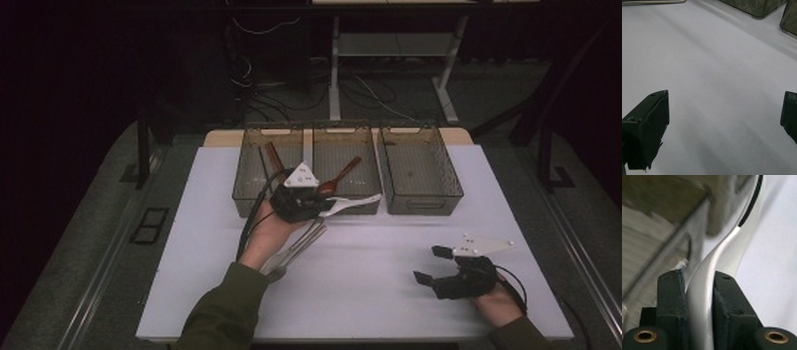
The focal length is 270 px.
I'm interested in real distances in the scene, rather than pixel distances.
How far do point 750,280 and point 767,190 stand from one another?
0.14 m

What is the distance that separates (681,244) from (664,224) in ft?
0.24

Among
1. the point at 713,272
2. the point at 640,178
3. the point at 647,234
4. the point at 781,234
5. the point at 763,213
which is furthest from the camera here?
the point at 763,213

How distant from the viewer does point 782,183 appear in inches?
14.09

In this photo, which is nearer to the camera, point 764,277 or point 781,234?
point 764,277

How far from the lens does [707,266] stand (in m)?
0.11

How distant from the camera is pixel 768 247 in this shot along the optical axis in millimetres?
281

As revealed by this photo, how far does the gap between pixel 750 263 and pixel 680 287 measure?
0.18 meters

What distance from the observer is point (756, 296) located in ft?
0.79

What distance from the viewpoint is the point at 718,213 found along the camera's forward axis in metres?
0.26

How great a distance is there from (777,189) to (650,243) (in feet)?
0.57

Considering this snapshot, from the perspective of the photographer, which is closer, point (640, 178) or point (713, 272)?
point (713, 272)

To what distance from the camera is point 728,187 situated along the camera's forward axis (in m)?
0.24

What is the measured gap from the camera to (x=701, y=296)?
94mm

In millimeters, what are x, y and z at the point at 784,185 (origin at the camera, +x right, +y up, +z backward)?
(90, 93, -354)

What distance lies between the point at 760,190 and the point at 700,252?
9.9cm

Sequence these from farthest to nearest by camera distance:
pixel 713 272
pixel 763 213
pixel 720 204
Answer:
pixel 763 213 > pixel 720 204 > pixel 713 272

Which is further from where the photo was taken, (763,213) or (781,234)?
(763,213)

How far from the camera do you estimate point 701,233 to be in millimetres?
221

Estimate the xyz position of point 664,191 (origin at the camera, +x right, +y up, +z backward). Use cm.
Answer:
(-3.8, 5.8, -22.7)

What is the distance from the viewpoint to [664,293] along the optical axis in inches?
3.44

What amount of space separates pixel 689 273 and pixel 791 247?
115 millimetres

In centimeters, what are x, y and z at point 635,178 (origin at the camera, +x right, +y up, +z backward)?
(-6.4, 7.2, -23.0)
